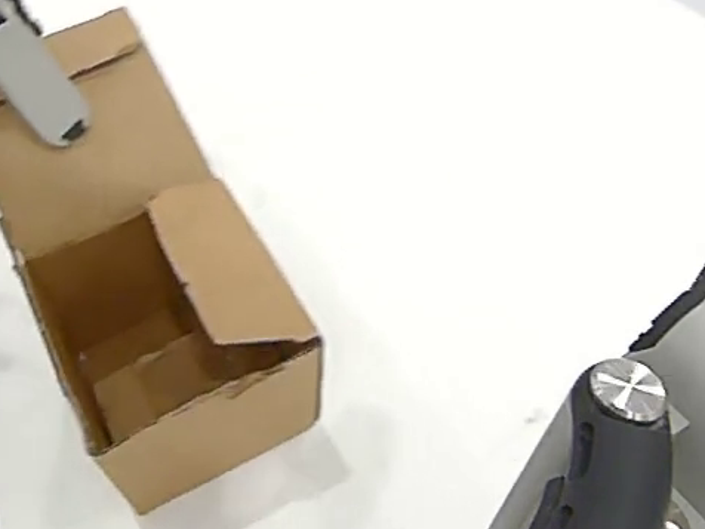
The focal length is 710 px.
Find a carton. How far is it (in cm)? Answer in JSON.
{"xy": [188, 359], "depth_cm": 32.6}
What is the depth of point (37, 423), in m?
0.320
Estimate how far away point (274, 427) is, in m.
0.284
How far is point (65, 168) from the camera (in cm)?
26.8
